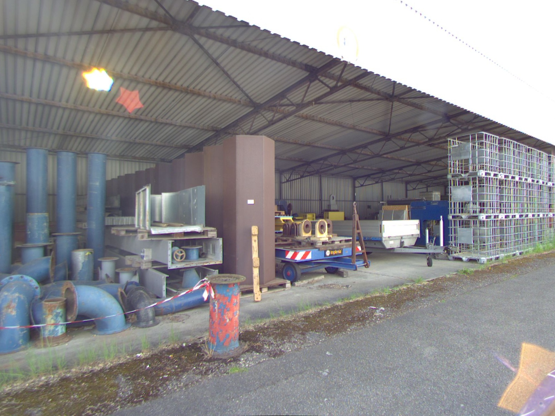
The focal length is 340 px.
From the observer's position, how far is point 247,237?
5944 millimetres

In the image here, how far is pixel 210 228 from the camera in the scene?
18.4 feet

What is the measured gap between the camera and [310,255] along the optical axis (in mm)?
6498

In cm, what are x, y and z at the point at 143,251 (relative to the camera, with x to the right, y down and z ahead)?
(-221, 69, 574)

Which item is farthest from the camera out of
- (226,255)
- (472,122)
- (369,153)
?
(369,153)

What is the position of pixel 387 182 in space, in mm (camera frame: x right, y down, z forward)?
(9776, -2135, 30435)

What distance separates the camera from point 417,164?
76.1 ft

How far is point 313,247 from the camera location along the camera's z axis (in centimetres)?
657

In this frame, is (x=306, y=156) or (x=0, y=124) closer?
(x=0, y=124)

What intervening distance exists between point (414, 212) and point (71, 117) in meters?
12.1

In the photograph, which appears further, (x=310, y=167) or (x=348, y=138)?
(x=310, y=167)

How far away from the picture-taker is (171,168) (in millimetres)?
8798

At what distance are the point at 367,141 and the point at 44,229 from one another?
48.1ft

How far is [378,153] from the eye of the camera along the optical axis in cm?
2033

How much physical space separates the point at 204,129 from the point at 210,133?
0.55 metres

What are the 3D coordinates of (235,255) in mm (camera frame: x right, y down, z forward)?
(-729, 783, 5952)

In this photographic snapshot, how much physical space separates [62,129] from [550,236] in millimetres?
18594

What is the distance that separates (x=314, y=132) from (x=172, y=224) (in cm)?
1116

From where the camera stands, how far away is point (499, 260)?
9.37m

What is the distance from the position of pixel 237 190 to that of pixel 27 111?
31.3ft

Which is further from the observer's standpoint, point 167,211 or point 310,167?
point 310,167

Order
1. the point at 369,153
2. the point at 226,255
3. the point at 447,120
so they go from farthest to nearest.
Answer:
the point at 369,153 > the point at 447,120 > the point at 226,255

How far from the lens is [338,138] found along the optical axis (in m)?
17.0
